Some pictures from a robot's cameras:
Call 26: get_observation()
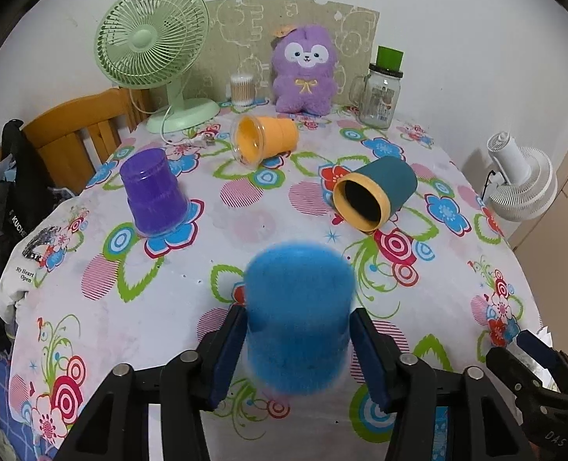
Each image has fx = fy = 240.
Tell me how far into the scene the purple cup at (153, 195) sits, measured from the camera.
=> about 21.7 centimeters
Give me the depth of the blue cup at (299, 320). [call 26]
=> about 9.2 centimeters
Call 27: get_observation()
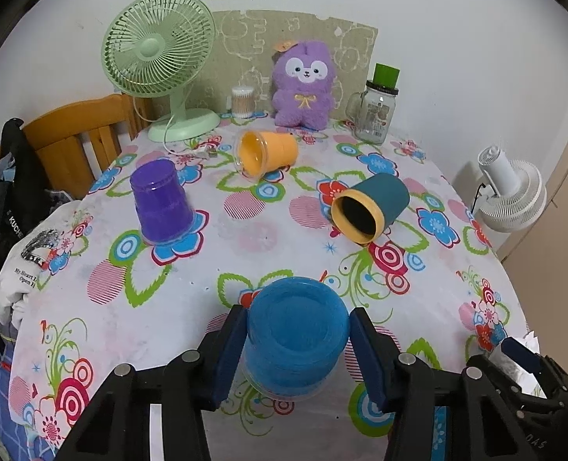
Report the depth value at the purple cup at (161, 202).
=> about 22.8 centimeters
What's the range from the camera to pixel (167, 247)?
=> about 25.7 centimeters
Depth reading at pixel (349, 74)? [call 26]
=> about 49.8 centimeters
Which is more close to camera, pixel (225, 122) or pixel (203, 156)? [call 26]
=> pixel (203, 156)
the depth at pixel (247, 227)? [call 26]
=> about 25.8 centimeters
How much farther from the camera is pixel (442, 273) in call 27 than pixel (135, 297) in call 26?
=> 6.0 centimeters
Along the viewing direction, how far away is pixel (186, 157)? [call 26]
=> about 35.8 centimeters
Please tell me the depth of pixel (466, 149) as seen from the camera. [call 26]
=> about 61.9 centimeters
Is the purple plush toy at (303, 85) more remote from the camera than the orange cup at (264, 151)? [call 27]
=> yes
